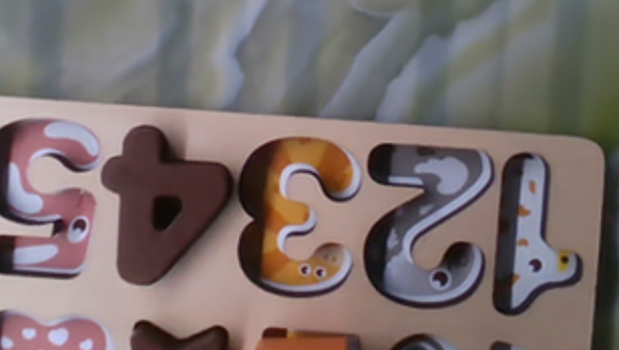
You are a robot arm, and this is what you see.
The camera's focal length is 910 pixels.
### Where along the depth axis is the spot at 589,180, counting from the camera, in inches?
10.5 inches

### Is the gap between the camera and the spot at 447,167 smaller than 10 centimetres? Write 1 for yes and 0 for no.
0

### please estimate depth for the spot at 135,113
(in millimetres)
275 millimetres

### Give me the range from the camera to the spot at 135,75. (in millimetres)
280 millimetres

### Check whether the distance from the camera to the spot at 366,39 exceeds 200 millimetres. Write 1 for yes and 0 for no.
1

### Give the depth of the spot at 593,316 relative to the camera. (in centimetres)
27.7 centimetres

